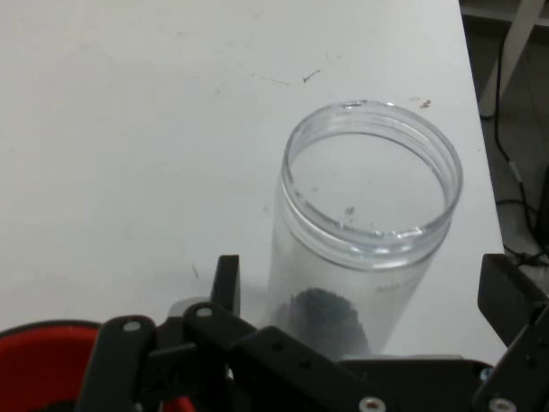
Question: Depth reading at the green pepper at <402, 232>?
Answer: I don't see any green pepper in this image.

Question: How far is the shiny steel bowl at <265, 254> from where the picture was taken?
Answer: I don't see any shiny steel bowl in this image.

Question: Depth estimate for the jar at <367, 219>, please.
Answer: It's about 20.7 centimeters away.

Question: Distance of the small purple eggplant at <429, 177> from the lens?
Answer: There isn't a small purple eggplant in this view.

